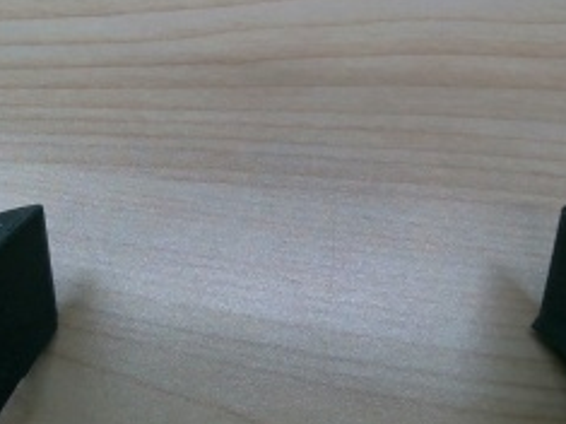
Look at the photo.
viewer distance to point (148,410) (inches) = 3.6
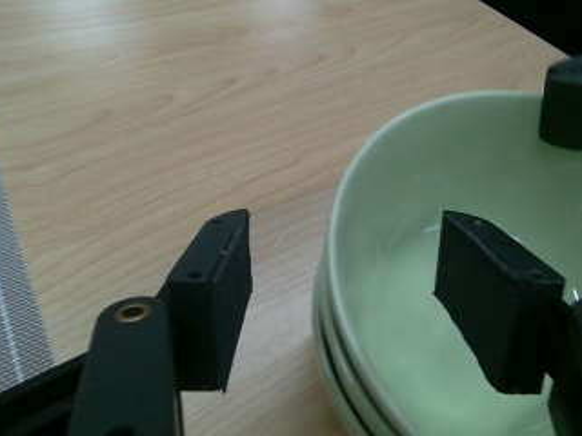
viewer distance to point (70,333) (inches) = 7.0
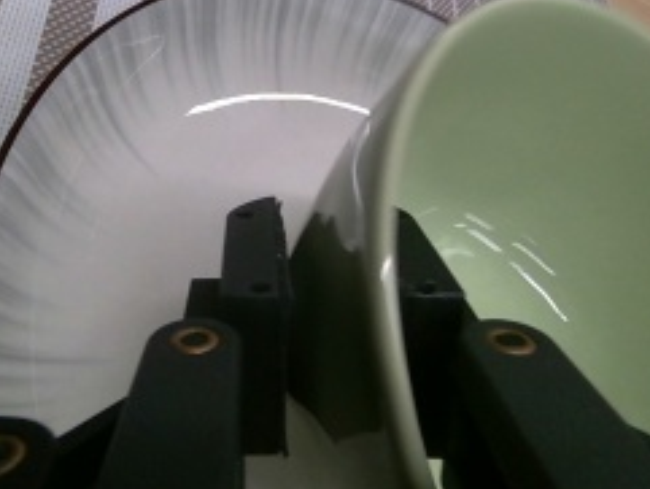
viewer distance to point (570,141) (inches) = 6.4
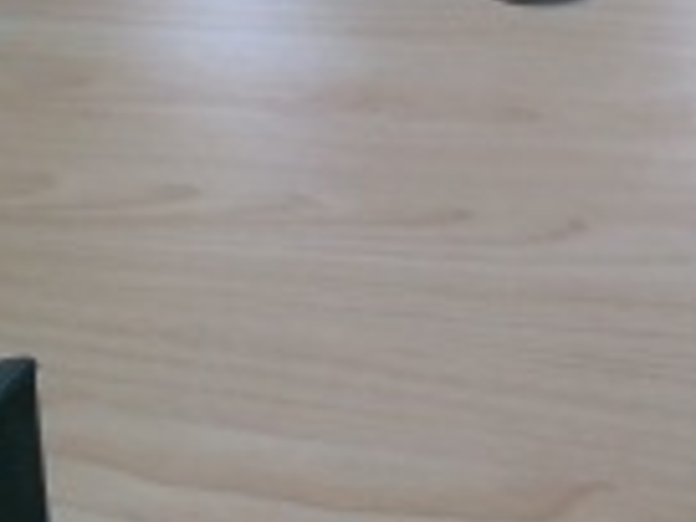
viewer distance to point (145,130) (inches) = 14.9
